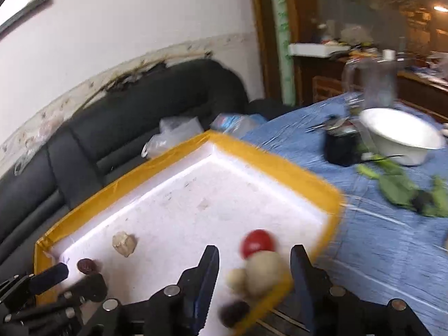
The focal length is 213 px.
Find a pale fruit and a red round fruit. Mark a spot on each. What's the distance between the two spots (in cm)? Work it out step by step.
Pale fruit: at (263, 275), depth ≈ 15.3 cm
Red round fruit: at (258, 242), depth ≈ 17.8 cm
Offset across the image ≈ 2.1 cm
Depth offset = 17.8 − 15.3 = 2.5 cm
Total distance = √(offset across the image² + depth offset²) = √(2.1² + 2.5²) = 3.3 cm
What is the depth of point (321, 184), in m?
0.205
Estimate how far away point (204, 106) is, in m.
0.962
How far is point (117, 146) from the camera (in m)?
0.741
